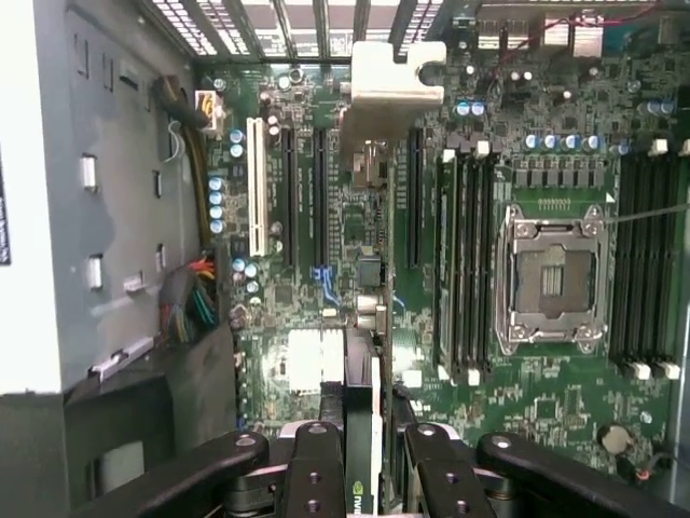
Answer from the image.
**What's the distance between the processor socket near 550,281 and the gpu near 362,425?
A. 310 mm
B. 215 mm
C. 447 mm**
B

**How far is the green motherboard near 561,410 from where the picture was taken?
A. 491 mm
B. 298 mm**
B

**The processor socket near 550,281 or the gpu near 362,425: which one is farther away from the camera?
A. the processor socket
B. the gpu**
A

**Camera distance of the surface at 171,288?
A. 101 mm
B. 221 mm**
B

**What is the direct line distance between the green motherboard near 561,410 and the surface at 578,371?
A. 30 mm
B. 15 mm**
A

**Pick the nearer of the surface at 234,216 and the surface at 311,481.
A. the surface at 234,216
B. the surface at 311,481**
B

